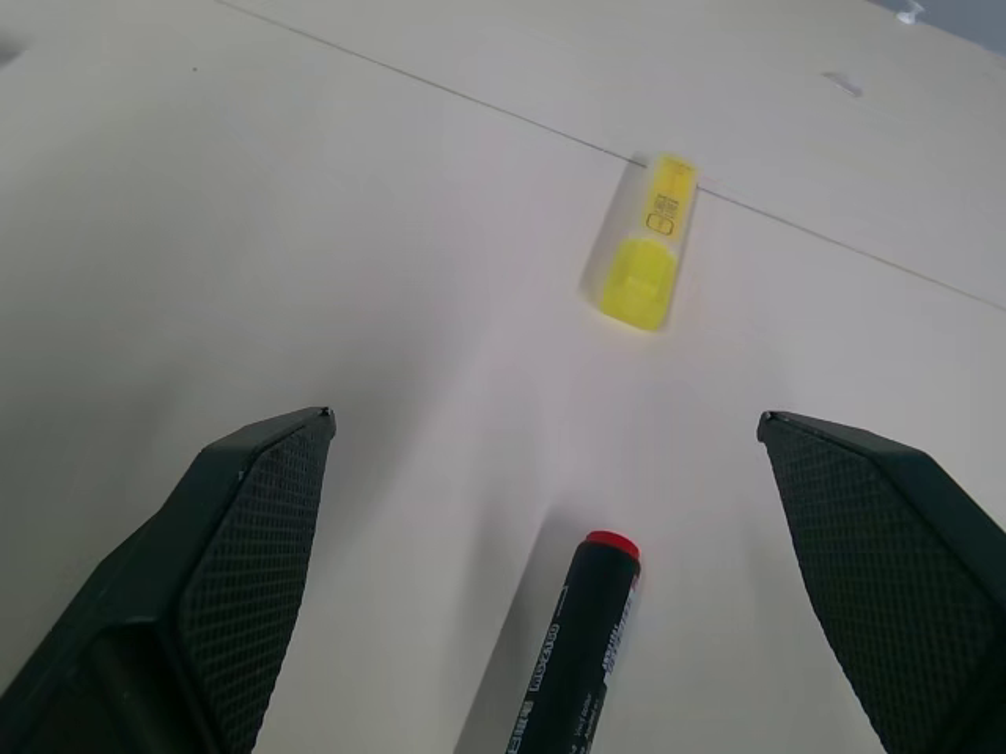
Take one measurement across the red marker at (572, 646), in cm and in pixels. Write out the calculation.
Real span ~ 1.9 cm
Edge pixels: (545, 638), (614, 660)
Span in pixels = sqrt((614 - 545)**2 + (660 - 638)**2) = 72 px
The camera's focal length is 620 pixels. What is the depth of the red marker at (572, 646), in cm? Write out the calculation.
Distance = focal length * real span / span in pixels = 620 * 1.9 / 72 = 16.4 cm
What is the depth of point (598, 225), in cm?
29.4
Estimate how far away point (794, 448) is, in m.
0.092
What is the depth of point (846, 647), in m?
0.077
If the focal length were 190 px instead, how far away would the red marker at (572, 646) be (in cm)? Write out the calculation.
Distance = focal length * real span / span in pixels = 190 * 1.9 / 72 = 5.0 cm
